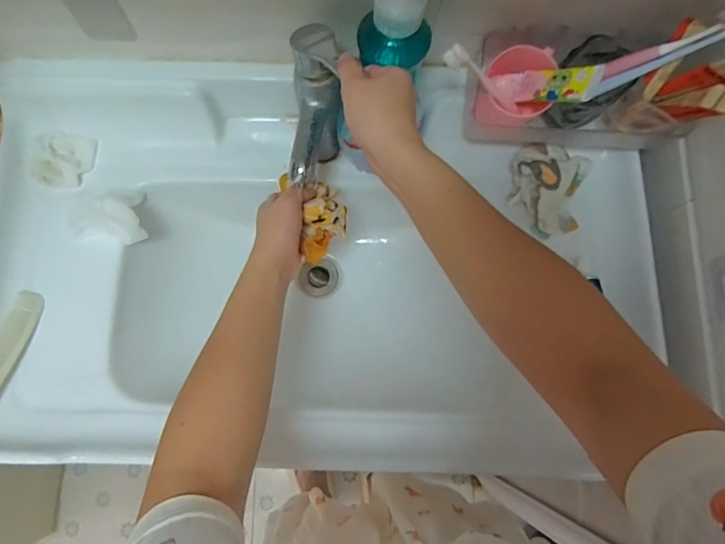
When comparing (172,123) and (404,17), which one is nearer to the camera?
(404,17)

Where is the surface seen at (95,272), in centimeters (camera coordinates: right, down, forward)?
(-33.8, 0.1, 56.7)

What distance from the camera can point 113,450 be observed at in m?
0.51

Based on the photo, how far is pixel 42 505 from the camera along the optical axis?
1.19m

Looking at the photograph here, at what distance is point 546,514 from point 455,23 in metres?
0.88

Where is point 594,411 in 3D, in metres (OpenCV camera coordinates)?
(0.150, 0.091, 0.319)

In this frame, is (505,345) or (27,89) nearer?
(505,345)

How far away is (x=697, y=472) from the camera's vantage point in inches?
9.87

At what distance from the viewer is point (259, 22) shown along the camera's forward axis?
1.718ft

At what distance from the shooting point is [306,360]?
708 millimetres

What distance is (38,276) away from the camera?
1.836ft

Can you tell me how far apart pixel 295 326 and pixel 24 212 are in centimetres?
39.0

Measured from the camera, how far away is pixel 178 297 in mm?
666

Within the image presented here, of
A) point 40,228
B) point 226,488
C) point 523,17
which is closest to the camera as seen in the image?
point 226,488

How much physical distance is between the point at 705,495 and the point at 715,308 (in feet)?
1.20

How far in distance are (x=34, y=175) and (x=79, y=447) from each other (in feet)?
1.14

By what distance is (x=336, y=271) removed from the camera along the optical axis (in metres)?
0.74

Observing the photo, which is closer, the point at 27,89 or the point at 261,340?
the point at 261,340

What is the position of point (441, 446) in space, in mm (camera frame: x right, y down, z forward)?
(91, 206, 564)

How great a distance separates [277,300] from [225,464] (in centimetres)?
16.1

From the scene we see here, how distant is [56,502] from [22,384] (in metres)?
0.96

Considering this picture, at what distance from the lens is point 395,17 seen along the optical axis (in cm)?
40.2

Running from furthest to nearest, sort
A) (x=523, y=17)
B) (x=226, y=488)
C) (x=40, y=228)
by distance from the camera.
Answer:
(x=40, y=228), (x=523, y=17), (x=226, y=488)
